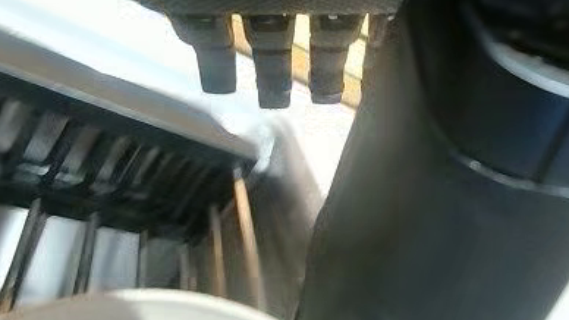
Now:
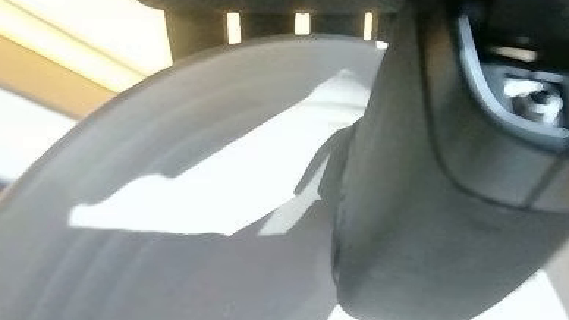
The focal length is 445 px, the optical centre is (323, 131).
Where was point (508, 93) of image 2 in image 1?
moved
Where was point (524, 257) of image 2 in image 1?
on the gripper
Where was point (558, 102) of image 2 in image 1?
moved
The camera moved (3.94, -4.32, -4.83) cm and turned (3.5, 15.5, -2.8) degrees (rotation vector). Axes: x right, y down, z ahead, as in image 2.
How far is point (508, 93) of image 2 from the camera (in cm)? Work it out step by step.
Match in image 1: it moved, so can't triangulate
Depth by eye ~ 5.1 cm
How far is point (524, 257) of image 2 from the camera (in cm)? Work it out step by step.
Match in image 1: it moves with the camera, so can't triangulate
Depth by eye ~ 6.1 cm
